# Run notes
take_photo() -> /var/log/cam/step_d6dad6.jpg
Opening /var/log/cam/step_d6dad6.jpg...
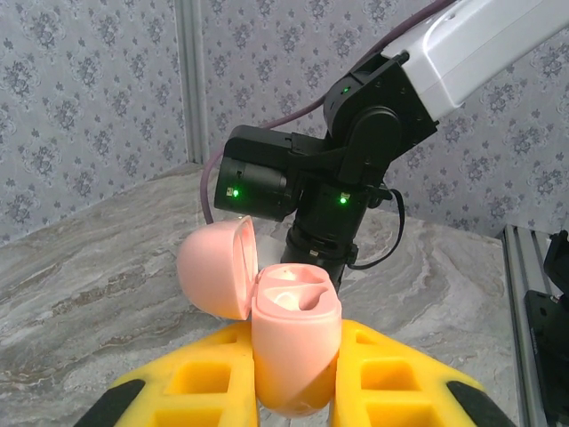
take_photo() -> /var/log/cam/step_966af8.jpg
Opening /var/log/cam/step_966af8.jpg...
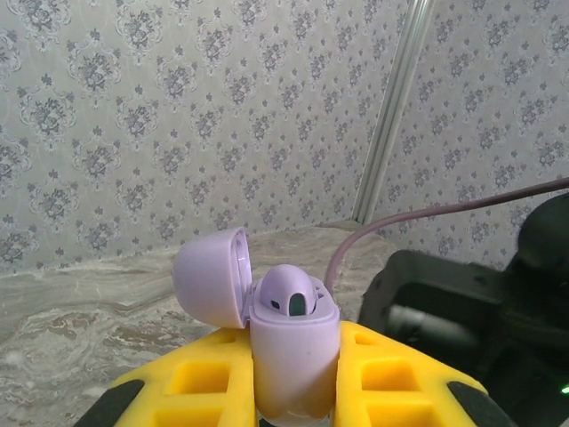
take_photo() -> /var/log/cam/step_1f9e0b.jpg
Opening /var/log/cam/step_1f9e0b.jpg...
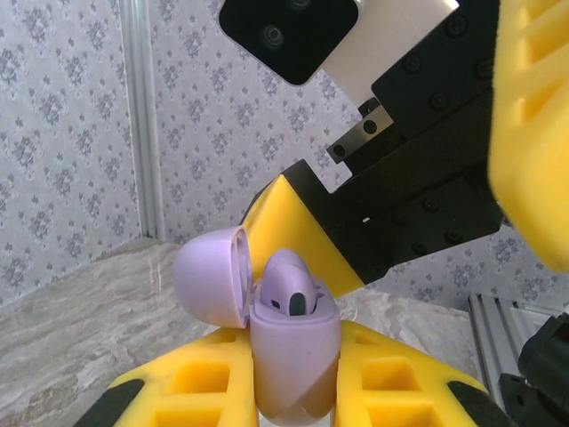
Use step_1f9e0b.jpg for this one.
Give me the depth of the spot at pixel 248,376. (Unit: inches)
2.5
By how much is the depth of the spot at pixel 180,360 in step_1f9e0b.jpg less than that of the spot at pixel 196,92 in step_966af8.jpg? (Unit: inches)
20.3
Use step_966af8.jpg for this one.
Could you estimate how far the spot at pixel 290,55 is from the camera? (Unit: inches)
26.1
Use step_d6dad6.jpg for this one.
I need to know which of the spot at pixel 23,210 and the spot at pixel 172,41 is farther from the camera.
spot at pixel 172,41
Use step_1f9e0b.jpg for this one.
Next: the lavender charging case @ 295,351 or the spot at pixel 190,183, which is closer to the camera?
lavender charging case @ 295,351
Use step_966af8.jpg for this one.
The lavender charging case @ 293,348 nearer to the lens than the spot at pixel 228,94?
yes
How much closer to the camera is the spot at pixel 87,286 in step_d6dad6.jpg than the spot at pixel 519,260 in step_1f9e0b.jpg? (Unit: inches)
5.9
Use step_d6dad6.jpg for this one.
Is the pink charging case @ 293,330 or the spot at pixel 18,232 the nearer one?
pink charging case @ 293,330
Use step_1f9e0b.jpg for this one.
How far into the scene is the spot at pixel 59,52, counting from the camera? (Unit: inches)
23.6
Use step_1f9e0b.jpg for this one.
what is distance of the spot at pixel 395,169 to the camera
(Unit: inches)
5.3
